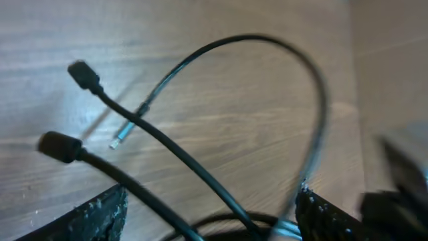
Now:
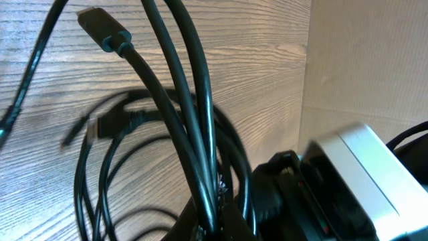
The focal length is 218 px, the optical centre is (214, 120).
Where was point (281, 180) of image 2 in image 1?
moved
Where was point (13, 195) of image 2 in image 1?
hidden
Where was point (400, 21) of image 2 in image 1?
out of view
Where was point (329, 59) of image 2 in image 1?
[385, 113]
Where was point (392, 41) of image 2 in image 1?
out of view
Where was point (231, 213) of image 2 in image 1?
on the gripper
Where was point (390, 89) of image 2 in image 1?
out of view
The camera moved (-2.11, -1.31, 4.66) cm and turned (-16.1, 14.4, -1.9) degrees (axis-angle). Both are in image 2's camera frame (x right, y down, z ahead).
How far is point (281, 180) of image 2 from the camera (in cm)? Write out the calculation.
Match in image 1: it moved, so can't triangulate
Depth by eye: about 14.1 cm
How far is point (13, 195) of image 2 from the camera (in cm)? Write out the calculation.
Match in image 1: hidden, so can't triangulate
Depth by eye: about 21.0 cm
